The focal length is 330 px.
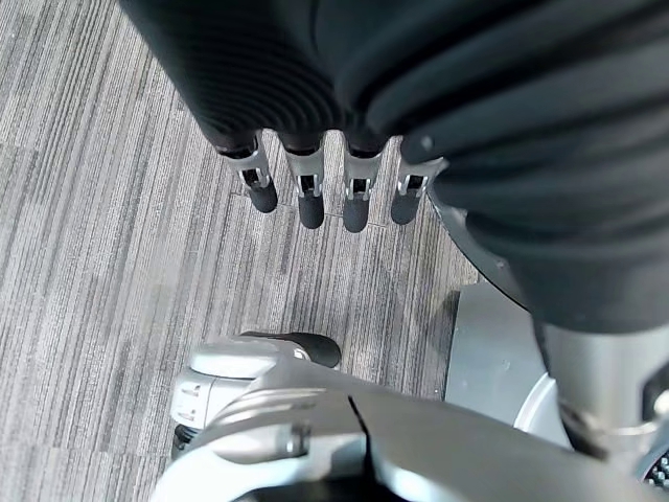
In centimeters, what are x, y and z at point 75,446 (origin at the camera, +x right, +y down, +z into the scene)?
(-41.3, 27.5, 50.7)

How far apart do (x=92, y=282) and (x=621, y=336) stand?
0.659 meters

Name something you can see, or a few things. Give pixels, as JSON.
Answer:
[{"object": "floor", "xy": [106, 261]}]

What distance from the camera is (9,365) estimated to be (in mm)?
507

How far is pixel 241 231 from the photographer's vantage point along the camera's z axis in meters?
0.570

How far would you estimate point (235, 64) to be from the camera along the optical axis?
6.8 centimetres

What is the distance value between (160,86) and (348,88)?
0.673 metres

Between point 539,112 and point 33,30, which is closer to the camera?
point 539,112

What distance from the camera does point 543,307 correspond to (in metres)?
0.066

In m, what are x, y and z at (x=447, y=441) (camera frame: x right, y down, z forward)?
(0.024, 0.040, 0.075)

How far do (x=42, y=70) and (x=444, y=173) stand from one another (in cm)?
79.1

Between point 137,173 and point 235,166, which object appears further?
point 137,173

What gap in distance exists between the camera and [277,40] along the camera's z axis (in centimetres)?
6.1

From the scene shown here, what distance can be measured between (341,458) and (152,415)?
58.1 centimetres

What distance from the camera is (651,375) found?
2.56 inches

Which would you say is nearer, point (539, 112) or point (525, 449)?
point (539, 112)

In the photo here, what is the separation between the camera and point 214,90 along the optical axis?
77 millimetres

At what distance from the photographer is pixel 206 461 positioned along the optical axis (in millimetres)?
70
